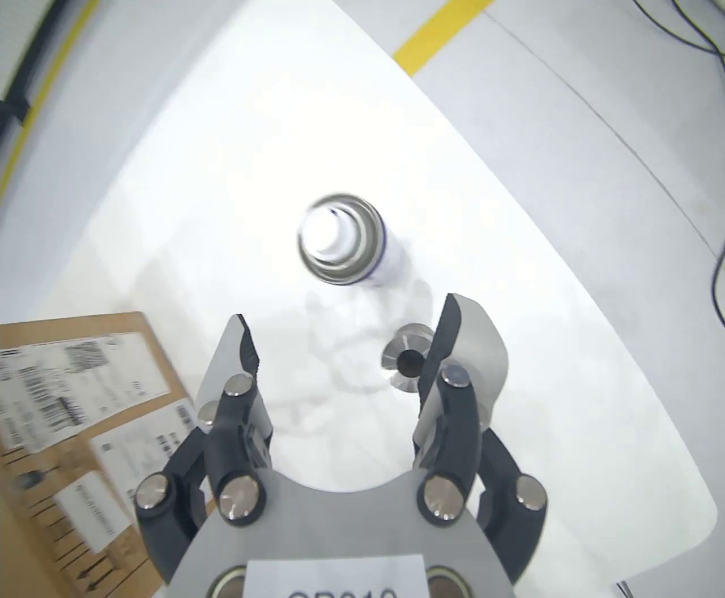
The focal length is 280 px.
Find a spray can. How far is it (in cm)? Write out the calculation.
Pixel: (342, 246)
Edges: (349, 284), (351, 195)
Apparent size = sqrt((351 - 349)^2 + (284 - 195)^2) = 89 px
Actual size: about 4.2 cm
Distance from the camera = focal length * actual size / apparent size = 280 * 4.2 / 89 = 13.2 cm
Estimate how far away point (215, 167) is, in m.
0.256
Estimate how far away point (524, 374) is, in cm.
20.2
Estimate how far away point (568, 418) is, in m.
0.196
